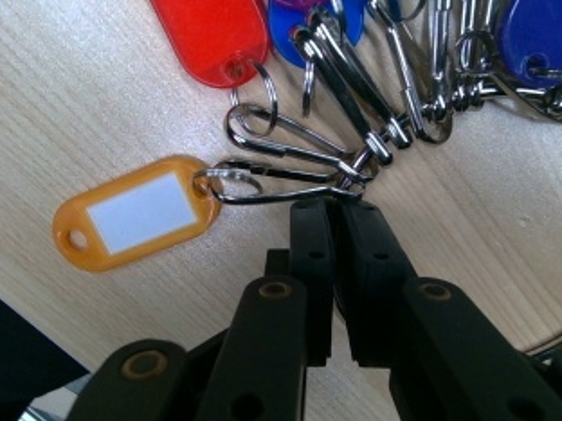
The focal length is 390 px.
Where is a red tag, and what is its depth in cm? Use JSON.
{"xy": [215, 29], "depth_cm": 8.7}
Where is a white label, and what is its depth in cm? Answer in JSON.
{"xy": [146, 211], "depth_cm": 10.2}
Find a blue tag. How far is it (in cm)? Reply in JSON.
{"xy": [550, 29], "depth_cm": 7.9}
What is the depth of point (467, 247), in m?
0.110
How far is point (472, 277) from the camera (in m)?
0.114
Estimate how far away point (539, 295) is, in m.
0.116
